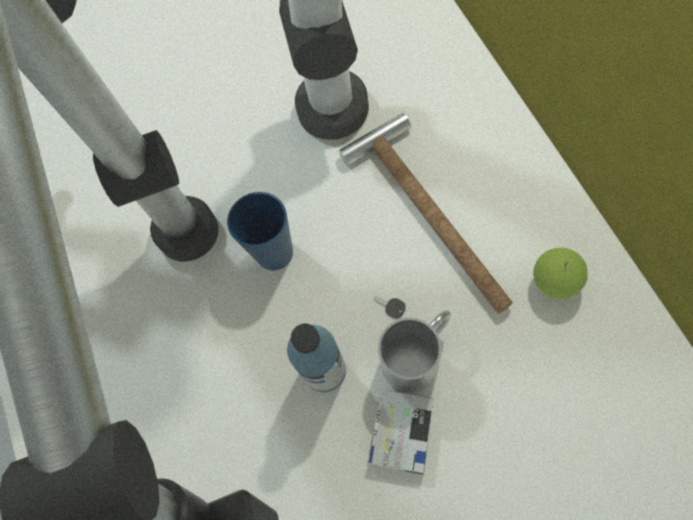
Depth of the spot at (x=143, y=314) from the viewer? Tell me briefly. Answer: The camera is 35.3 in from the spot at (x=143, y=314).
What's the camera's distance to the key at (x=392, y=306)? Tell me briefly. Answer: That's 34.0 in.
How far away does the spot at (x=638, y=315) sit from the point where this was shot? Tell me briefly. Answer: I'd estimate 32.8 in.
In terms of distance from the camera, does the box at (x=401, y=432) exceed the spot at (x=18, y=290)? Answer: Yes.
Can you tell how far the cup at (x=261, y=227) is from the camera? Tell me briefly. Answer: Somewhere near 35.1 in.
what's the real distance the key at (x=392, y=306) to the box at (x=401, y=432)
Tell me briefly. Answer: About 6.5 in apart.
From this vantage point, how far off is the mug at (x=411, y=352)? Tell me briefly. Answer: The depth is 33.0 in.
